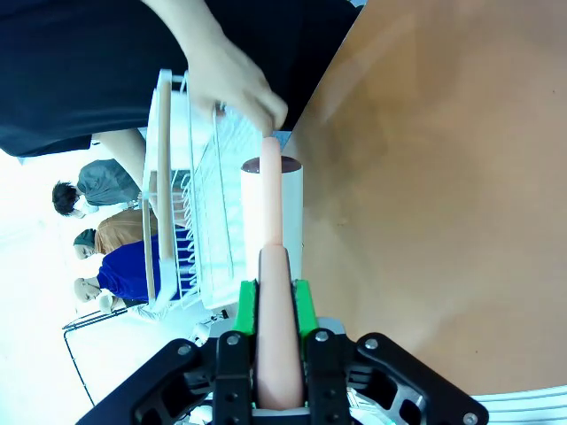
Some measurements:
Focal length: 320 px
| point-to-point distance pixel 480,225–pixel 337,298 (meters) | 0.411 |
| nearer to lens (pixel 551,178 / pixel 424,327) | pixel 551,178 |
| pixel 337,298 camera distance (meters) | 0.701 |
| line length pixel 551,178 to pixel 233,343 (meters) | 0.344 |
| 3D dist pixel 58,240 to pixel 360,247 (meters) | 3.719 |
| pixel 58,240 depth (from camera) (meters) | 3.074 |
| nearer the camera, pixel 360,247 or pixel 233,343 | pixel 233,343 |
